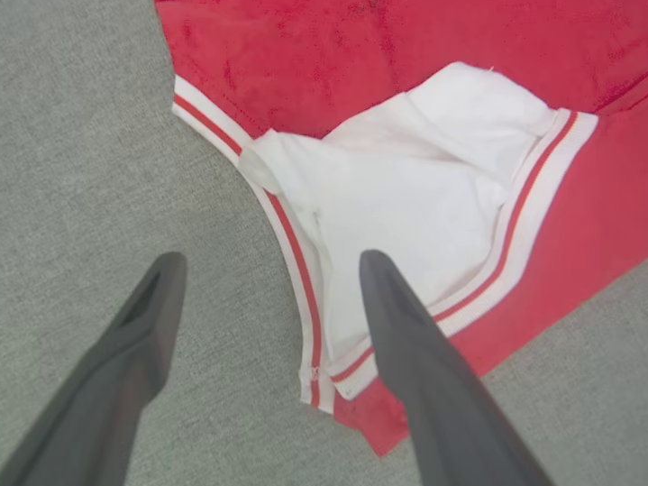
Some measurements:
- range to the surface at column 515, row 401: 217 millimeters
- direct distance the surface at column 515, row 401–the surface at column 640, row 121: 153 millimeters
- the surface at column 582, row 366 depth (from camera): 223 millimeters
